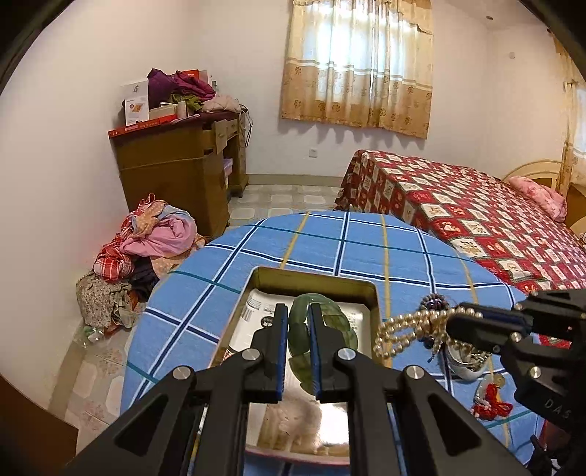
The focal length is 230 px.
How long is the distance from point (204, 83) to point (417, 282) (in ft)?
5.428

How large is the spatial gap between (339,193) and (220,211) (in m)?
0.816

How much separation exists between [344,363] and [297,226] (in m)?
0.355

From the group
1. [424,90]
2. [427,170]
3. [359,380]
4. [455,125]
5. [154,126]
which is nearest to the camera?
[359,380]

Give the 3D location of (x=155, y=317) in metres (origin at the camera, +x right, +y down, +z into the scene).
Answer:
(-0.175, 0.081, 0.233)

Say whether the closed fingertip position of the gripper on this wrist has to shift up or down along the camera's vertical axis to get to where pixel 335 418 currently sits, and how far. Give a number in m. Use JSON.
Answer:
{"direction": "down", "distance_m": 0.118}

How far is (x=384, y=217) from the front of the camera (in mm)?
466

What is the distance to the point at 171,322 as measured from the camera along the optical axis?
9.09 inches

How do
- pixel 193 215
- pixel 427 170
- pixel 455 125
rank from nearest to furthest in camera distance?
pixel 427 170 → pixel 193 215 → pixel 455 125

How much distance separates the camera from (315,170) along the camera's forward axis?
7.229ft

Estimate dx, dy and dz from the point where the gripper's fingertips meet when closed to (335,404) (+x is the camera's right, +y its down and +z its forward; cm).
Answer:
(3.8, 11.0, 4.6)

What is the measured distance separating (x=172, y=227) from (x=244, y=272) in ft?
2.975

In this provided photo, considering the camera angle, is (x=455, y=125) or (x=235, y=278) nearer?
(x=235, y=278)

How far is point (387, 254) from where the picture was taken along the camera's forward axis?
0.361m

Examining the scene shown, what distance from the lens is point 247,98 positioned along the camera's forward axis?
1714mm

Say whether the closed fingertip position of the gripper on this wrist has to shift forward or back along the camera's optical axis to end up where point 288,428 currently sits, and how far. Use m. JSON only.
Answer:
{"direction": "forward", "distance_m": 0.025}

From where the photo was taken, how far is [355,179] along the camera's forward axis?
133.7 cm

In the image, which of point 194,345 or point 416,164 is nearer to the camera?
point 194,345

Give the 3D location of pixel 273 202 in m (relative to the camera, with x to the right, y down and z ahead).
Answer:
(-0.200, -0.438, 1.929)

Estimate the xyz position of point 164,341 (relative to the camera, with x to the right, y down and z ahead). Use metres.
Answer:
(-0.148, 0.100, 0.208)

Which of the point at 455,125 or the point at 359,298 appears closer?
the point at 359,298

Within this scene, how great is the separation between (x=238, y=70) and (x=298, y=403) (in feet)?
7.608

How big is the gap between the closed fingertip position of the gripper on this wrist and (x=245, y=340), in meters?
0.126

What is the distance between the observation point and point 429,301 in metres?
0.268

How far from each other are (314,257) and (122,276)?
0.977m

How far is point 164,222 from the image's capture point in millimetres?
1009

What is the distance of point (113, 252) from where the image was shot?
835 mm
